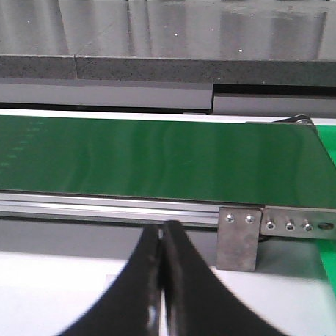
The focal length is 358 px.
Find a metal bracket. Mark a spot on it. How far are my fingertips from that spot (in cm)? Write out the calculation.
Where the fingertips would meet: at (166, 249), depth ≈ 11.7 cm
Metal bracket: at (238, 236), depth ≈ 29.7 cm
Forward = object depth - fingertip depth = 29.7 - 11.7 = 18.0 cm
Right of the fingertips ≈ 6.1 cm
Down from the fingertips ≈ 3.8 cm
Distance = sqrt(forward^2 + right^2 + down^2) = sqrt(18.0^2 + 6.1^2 + 3.8^2) = 19.4 cm
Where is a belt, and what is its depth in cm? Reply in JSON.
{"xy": [110, 159], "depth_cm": 35.2}
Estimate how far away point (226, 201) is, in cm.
29.1
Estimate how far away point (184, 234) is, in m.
0.104
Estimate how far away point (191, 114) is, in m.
0.619
